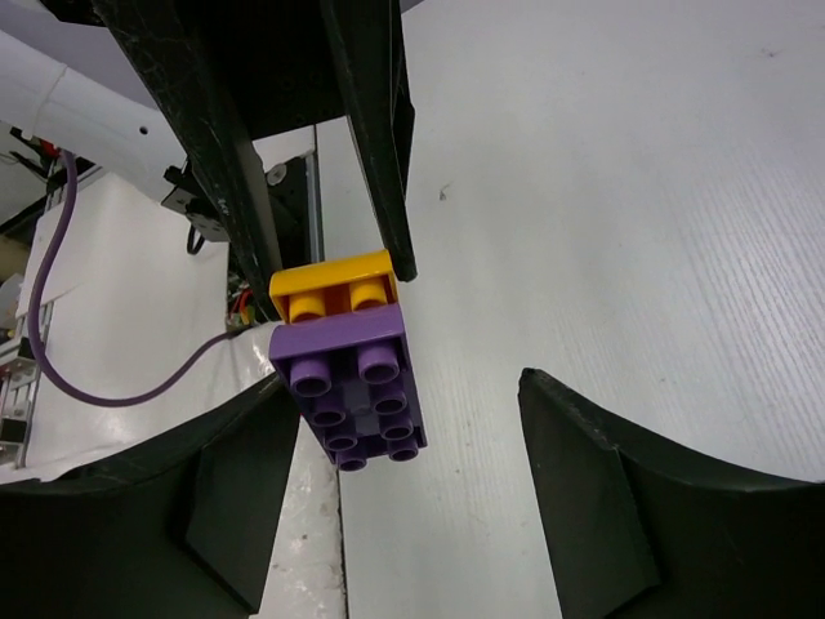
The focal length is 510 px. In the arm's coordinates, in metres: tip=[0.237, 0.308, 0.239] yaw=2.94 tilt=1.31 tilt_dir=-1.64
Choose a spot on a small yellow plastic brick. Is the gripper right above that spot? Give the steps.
Small yellow plastic brick: at (337, 286)
Spot straight below the gripper: (408, 378)
Gap right in the picture ≈ -0.003 m
Gap up in the picture ≈ 0.016 m
Picture right, in the arm's axes = (cos(yaw), sin(yaw)) = (cos(2.94), sin(2.94)) = (-0.980, 0.200)
Picture up, in the arm's axes = (-sin(yaw), cos(yaw)) = (-0.200, -0.980)
Move = gap right × picture right + gap up × picture up = -0.003 × (-0.980, 0.200) + 0.016 × (-0.200, -0.980) = (0.000, -0.016) m
Target = tip + move = (0.237, 0.308) + (0.000, -0.016) = (0.237, 0.292) m
Distance to move = √(0.000² + (-0.016)²) = 0.016 m
Lined up (within 0.02 m)? 0.016 < 0.02, so yes
